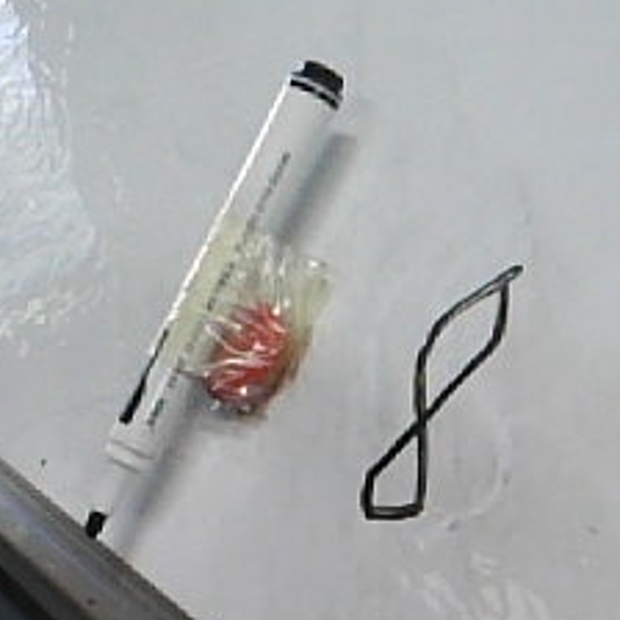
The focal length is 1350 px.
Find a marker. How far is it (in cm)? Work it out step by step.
Pixel: (289, 145)
Edges: (89, 535), (329, 67)
Size in pixels = sqrt((329 - 89)^2 + (535 - 67)^2) = 526 px
Real size ≈ 14.6 cm
Depth = focal length * real size / size in pixels = 1350 * 14.6 / 526 = 37.5 cm
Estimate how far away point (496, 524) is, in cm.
30.8
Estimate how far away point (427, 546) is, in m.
0.316
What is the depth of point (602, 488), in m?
0.296
